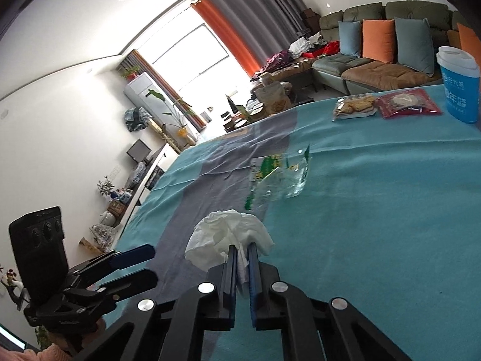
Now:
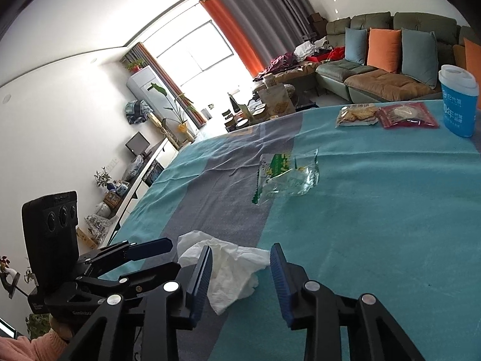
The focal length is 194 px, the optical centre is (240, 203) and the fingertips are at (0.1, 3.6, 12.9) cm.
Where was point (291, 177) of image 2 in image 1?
[285, 177]
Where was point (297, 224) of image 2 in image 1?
[294, 229]
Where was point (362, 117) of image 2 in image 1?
[360, 108]
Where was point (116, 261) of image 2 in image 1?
[103, 271]
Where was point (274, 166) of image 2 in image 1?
[265, 168]
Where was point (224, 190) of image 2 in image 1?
[218, 195]
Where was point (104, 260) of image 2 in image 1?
[91, 270]
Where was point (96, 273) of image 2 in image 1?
[85, 284]
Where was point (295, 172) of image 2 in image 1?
[289, 171]
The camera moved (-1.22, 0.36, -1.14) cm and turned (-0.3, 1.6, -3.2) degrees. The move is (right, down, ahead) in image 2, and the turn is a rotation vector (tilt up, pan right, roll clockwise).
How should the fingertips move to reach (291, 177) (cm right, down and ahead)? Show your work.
In image 1: (285, 177)
Lens distortion: too large to triangulate
Depth by eye: about 16.7 cm
Right of the camera = (x - centre x) * depth / focal length = (291 - 240) * 16.7 / 194 = 4.4 cm
Down from the camera = (y - centre y) * depth / focal length = (177 - 203) * 16.7 / 194 = -2.2 cm
Offset = (right, down, depth) - fingertips = (4.4, -2.2, 16.7) - (0.1, 3.6, 12.9) = (4.3, -5.8, 3.8) cm
Is that point where the fingertips would close? no
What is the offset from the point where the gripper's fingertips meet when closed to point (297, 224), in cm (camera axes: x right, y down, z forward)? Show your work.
In image 1: (294, 229)
Lens distortion: too large to triangulate
Depth by eye: about 16.1 cm
Right of the camera: about 4.9 cm
Down from the camera: about 1.8 cm
Offset = (right, down, depth) - fingertips = (4.9, 1.8, 16.1) - (0.1, 3.6, 12.9) = (4.8, -1.8, 3.2) cm
Is that point where the fingertips would close? no
